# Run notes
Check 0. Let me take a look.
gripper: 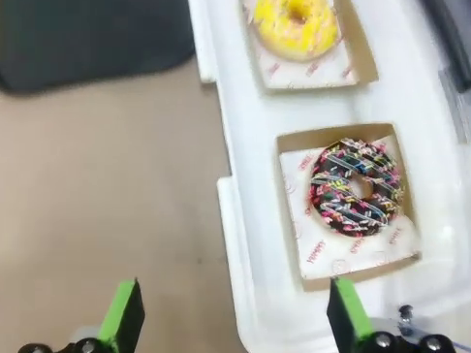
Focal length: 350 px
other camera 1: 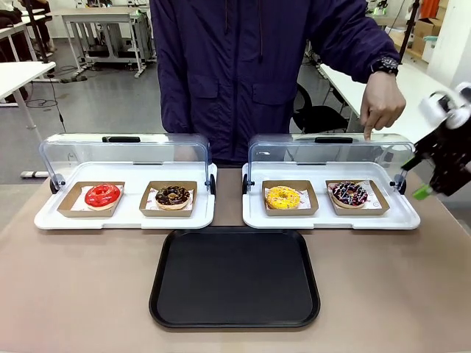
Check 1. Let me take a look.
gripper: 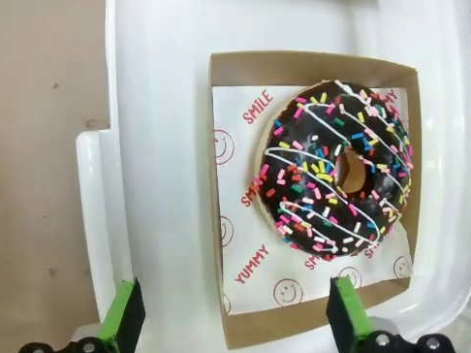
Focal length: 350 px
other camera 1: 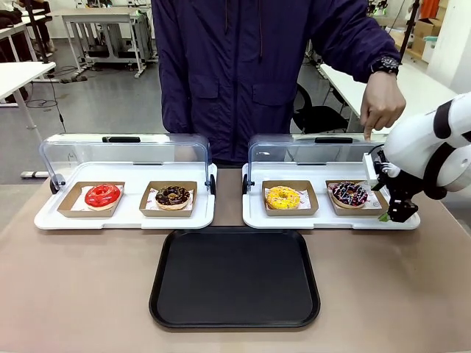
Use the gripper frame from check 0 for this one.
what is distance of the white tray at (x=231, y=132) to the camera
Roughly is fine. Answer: 33 cm
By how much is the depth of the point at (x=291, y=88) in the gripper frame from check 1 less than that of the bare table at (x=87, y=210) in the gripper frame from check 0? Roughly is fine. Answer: 13 cm
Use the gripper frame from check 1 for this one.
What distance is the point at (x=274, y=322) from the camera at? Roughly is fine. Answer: 18 cm
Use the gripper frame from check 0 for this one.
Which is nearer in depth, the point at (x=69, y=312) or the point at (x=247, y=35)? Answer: the point at (x=69, y=312)
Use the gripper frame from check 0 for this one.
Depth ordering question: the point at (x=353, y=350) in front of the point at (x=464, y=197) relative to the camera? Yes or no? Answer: yes
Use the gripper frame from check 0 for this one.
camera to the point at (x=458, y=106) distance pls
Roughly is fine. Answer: 35 cm
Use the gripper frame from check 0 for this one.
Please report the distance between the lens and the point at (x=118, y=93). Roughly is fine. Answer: 34 cm
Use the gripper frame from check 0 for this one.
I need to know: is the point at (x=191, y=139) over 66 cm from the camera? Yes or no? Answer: no
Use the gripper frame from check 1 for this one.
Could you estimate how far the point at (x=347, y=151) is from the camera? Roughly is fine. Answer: 18 cm
